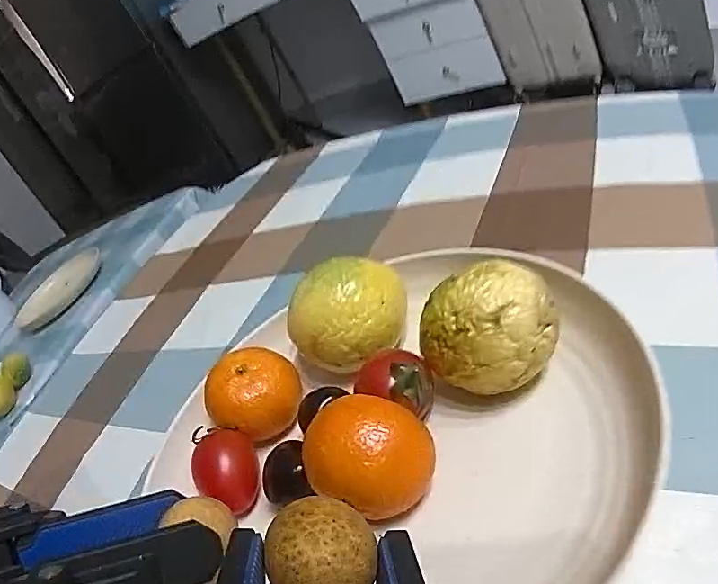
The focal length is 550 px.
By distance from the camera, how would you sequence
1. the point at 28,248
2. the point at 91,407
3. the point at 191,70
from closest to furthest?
1. the point at 91,407
2. the point at 191,70
3. the point at 28,248

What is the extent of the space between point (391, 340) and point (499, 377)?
0.190 feet

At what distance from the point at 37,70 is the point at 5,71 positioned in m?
0.230

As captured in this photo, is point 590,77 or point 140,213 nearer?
point 140,213

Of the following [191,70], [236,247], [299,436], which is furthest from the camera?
[191,70]

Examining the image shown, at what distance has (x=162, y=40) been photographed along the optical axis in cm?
182.8

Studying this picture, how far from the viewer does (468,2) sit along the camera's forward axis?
1473mm

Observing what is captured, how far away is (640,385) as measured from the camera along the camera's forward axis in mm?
159

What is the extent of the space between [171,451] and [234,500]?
0.144 feet

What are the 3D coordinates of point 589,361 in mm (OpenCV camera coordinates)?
(84, 22, 189)

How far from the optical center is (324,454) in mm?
165

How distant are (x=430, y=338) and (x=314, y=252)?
7.36 inches

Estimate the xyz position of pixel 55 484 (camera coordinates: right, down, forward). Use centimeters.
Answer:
(-18.8, 11.2, 28.8)

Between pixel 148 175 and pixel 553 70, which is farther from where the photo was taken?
pixel 148 175

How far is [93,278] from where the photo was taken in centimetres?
86.9

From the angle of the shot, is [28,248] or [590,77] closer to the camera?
[590,77]

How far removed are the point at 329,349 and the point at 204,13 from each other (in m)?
1.853

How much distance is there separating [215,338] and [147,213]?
780mm

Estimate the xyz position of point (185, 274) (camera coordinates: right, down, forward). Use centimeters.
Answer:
(-14.2, -1.8, 44.2)

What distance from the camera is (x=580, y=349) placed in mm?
195

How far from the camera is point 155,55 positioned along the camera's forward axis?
1.834 metres

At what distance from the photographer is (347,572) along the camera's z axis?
10.6cm

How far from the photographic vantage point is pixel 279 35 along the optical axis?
7.045ft
